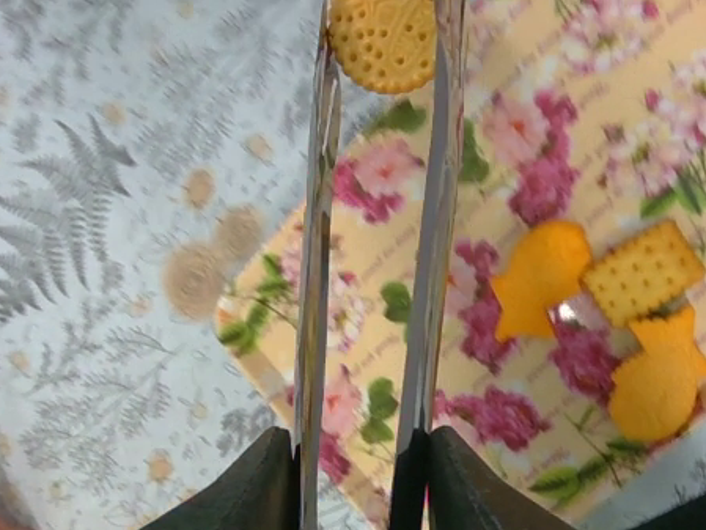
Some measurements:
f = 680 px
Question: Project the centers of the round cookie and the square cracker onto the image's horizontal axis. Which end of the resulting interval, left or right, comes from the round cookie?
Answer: left

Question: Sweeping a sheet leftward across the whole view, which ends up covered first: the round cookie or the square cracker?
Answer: the square cracker

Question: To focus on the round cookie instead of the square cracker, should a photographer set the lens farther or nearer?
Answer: nearer

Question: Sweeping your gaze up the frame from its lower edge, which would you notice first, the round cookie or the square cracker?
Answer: the square cracker

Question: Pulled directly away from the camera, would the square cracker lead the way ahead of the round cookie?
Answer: yes

